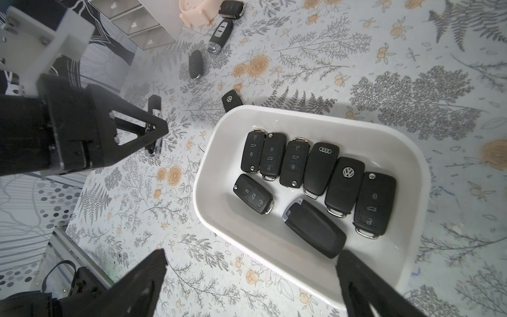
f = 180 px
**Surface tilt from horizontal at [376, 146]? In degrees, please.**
85°

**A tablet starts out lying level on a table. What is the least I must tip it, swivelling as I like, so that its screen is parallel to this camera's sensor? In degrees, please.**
29°

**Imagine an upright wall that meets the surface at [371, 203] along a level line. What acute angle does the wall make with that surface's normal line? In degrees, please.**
5°

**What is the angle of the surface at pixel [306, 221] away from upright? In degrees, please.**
85°

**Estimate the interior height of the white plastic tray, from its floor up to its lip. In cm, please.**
6.5 centimetres

